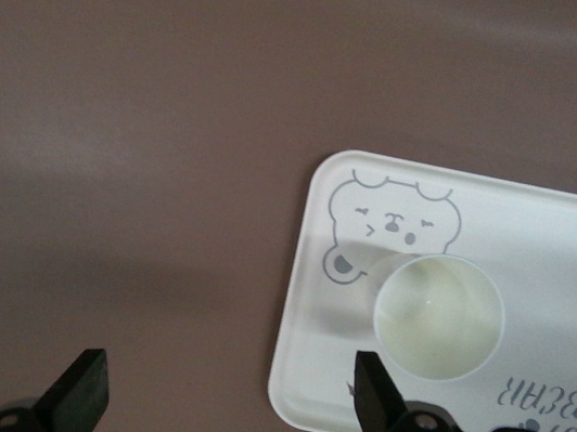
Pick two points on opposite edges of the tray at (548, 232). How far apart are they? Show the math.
Physical size ≈ 18.2 cm
Edges: (438, 404), (484, 176)
Size in the image = √((484 - 438)² + (404 - 176)²) = 233 px
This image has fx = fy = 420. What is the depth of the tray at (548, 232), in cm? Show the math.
Distance from the camera = focal length · physical size / size in the image = 420 · 18.2 / 233 = 32.8 cm
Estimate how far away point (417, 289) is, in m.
0.328
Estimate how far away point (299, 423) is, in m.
0.328
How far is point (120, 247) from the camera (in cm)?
34.1
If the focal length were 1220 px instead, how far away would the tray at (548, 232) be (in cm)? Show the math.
Distance from the camera = focal length · physical size / size in the image = 1220 · 18.2 / 233 = 95.3 cm
